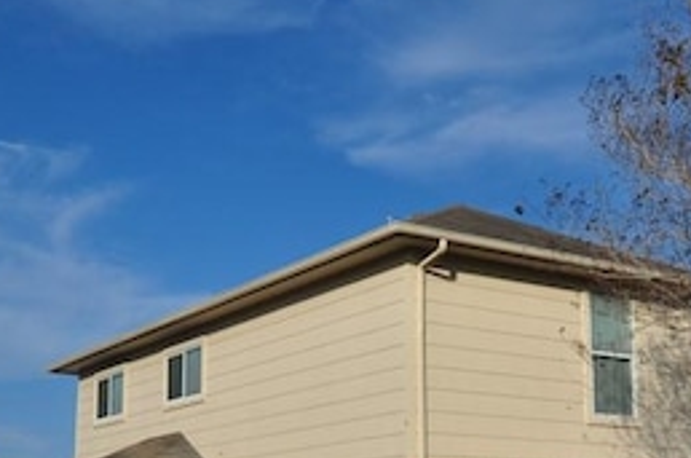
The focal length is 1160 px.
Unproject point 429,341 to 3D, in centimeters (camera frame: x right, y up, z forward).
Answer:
(96, -128, 1314)

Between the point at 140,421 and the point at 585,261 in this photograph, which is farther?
the point at 140,421

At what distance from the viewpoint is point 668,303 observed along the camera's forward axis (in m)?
12.3

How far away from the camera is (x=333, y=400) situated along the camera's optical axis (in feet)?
46.9

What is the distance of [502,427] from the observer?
44.2ft

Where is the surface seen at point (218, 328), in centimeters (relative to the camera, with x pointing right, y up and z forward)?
(-186, -148, 1740)

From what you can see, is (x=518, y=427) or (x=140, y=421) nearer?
(x=518, y=427)

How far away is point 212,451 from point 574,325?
231 inches

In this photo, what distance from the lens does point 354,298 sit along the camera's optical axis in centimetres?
1417

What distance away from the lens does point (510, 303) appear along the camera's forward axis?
45.7 feet

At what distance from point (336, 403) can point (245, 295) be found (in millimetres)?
2315

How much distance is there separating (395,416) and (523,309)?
2.20 meters

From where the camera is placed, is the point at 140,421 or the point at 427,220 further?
the point at 140,421

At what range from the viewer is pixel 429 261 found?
1314cm

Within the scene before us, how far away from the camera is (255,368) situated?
52.9 ft

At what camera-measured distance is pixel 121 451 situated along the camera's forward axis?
19.1 metres

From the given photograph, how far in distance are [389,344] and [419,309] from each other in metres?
0.57

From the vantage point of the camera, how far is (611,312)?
1469 cm

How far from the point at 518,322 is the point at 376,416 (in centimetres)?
210

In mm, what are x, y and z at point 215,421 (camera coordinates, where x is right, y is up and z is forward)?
(-1891, -2832, 17136)

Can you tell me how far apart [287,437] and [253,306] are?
2.07 m
